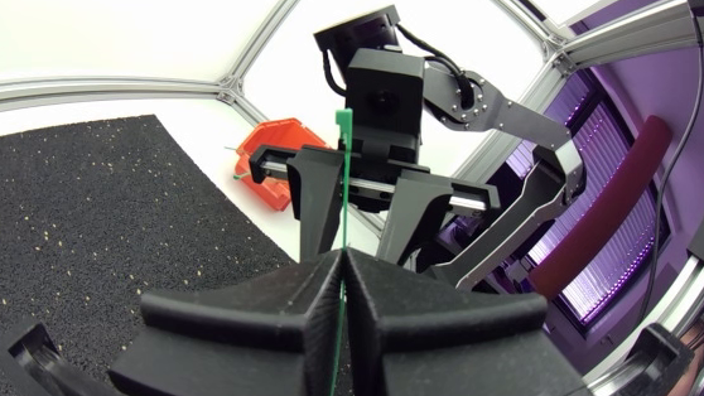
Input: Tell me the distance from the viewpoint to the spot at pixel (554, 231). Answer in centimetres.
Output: 232.5 centimetres
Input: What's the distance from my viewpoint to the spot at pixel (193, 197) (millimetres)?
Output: 410 millimetres
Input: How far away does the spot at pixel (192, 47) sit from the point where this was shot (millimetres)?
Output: 568 millimetres
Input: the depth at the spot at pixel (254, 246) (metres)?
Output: 0.434 metres
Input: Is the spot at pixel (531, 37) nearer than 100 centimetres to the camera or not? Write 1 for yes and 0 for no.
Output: 1
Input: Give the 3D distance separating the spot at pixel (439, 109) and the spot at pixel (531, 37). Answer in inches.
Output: 27.4 inches
